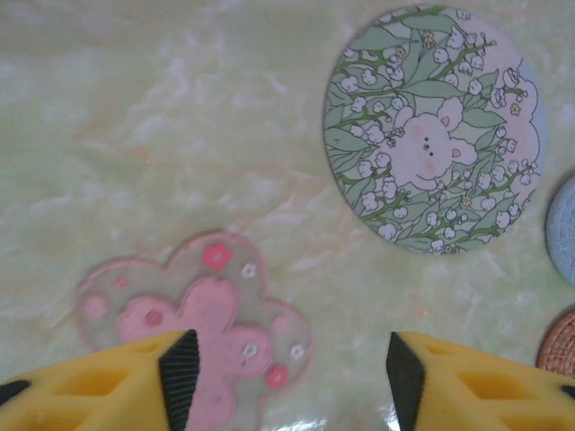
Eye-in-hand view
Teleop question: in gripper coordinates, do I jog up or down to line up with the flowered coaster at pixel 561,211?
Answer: In gripper coordinates, the vertical direction toward the flowered coaster at pixel 561,211 is down.
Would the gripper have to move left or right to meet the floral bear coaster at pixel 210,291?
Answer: I'm going with left.
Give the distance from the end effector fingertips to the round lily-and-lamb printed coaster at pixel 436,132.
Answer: Close to 21 cm.
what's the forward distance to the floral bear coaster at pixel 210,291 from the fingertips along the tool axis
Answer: Around 11 cm forward.
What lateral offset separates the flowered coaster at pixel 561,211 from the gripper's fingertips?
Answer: Around 21 cm to the right.
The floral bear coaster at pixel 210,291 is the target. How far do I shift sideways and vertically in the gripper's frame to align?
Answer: Go 5 cm to the left and 8 cm down.
